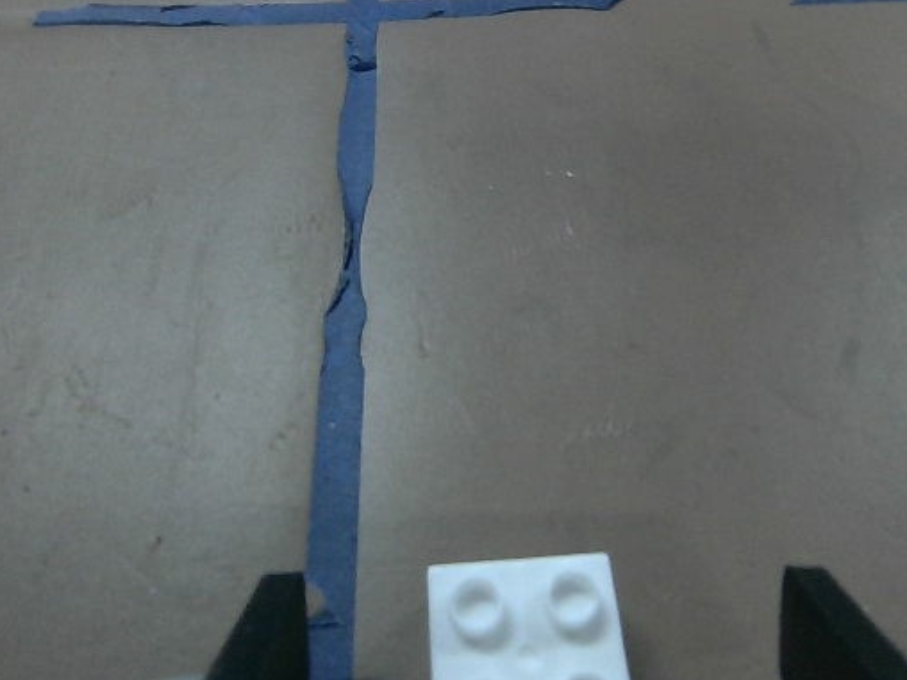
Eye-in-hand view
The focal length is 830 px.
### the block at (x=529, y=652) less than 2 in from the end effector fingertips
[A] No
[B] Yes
[B] Yes

